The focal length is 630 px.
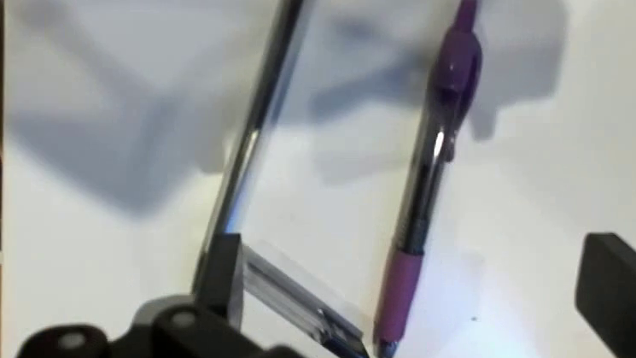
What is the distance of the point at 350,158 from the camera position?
210mm

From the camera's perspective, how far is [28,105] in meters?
0.179

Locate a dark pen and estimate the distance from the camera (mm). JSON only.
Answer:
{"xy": [273, 66], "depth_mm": 189}

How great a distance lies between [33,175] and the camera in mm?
187

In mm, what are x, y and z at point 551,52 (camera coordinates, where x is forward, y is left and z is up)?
(212, -77, 42)

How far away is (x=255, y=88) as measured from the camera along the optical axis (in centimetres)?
19.3

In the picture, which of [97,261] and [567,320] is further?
[567,320]

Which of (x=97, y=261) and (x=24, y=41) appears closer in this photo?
(x=24, y=41)

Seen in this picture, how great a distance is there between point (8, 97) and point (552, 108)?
6.89 inches

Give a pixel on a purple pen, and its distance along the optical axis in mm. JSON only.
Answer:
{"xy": [455, 70], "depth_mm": 198}

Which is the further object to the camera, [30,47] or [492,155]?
[492,155]

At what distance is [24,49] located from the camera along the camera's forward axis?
17.3cm

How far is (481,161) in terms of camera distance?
22.2 cm

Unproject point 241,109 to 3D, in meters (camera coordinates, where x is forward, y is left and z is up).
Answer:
(0.195, 0.024, 0.021)

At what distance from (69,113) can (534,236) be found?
17.1 cm

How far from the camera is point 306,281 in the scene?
22.5 cm

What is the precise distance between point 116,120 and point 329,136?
0.067 m

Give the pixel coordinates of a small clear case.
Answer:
[298,296]

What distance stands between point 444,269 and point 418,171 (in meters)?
0.046

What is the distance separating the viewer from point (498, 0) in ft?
0.657
